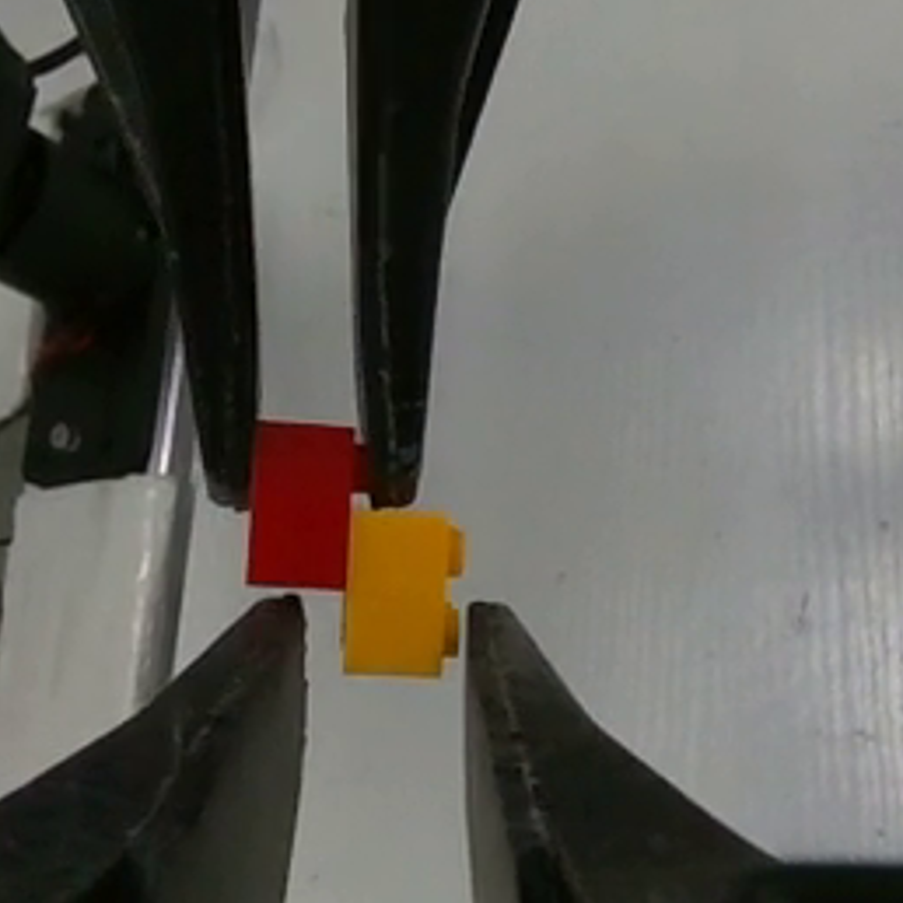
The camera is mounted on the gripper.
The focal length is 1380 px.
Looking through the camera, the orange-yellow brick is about 13 cm away.
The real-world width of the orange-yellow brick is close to 1 cm.
